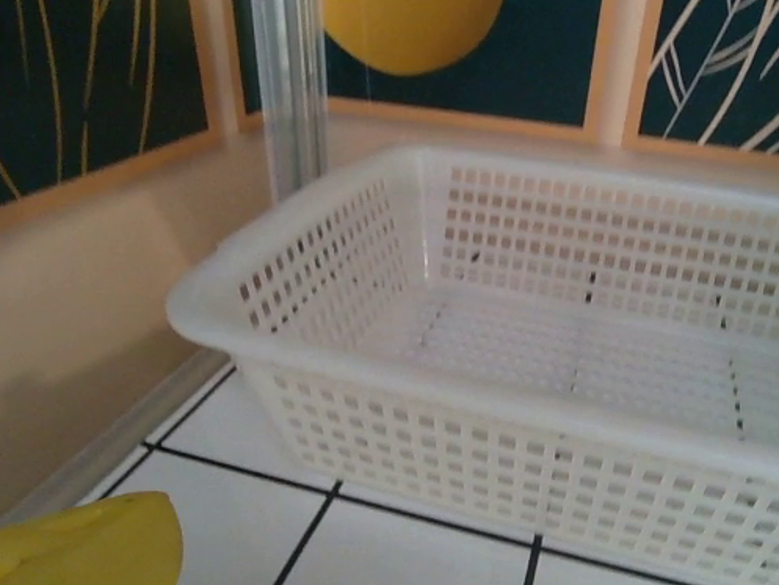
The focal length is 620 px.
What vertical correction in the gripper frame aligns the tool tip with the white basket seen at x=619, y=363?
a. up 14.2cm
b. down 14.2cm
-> b
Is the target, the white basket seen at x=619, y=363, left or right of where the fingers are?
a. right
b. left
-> a
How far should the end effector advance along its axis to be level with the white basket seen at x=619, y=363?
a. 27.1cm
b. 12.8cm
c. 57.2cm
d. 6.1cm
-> a
